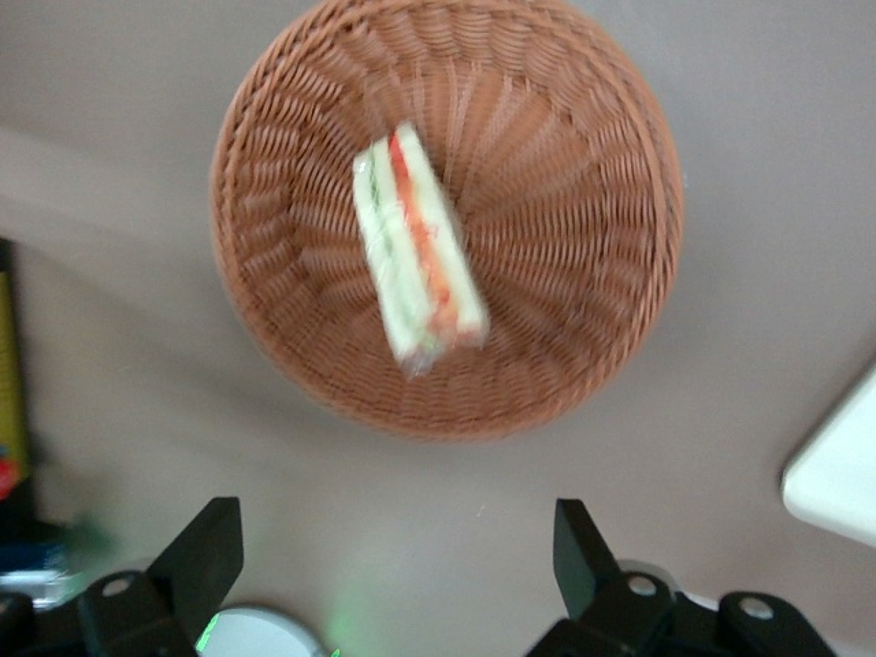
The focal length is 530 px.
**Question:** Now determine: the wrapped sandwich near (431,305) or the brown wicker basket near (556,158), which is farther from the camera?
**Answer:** The brown wicker basket.

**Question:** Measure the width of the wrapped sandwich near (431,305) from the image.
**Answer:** It measures about 5.2 cm.

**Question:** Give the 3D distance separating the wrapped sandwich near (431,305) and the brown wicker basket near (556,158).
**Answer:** That's roughly 14.4 cm.

